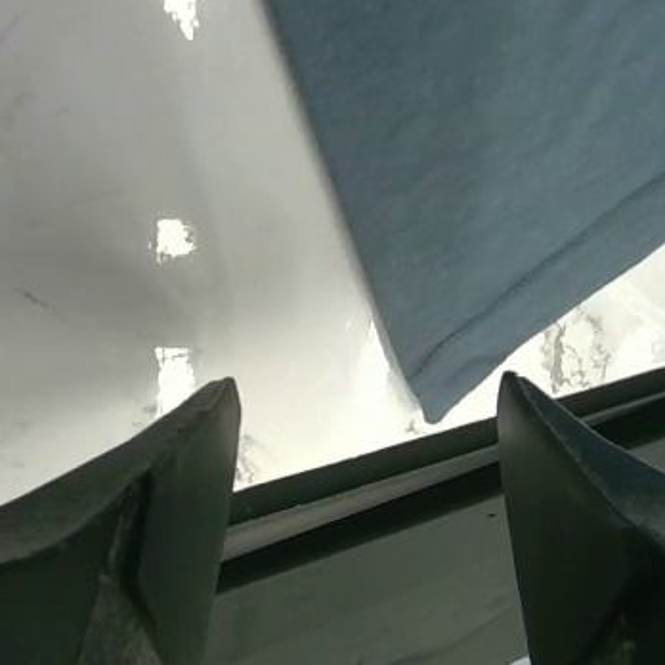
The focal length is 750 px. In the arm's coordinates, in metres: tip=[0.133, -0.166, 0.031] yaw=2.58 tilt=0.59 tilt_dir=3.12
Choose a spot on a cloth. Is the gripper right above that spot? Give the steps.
Cloth: at (555, 46)
Going straight down, the gripper lands at: (306, 330)
Offset right in the image ≈ 0.060 m
Offset up in the image ≈ 0.054 m
Image right, in the arm's axes = (cos(yaw), sin(yaw)) = (cos(2.58), sin(2.58)) = (-0.846, 0.533)
Image up, in the arm's axes = (-sin(yaw), cos(yaw)) = (-0.533, -0.846)
Move = offset right × image right + offset up × image up = 0.060 × (-0.846, 0.533) + 0.054 × (-0.533, -0.846) = (-0.080, -0.014) m
Goal = tip + move = (0.133, -0.166) + (-0.080, -0.014) = (0.053, -0.180) m
Distance to move = √((-0.080)² + (-0.014)²) = 0.081 m
Lined up (within 0.02 m)? 0.081 ≥ 0.02, so no
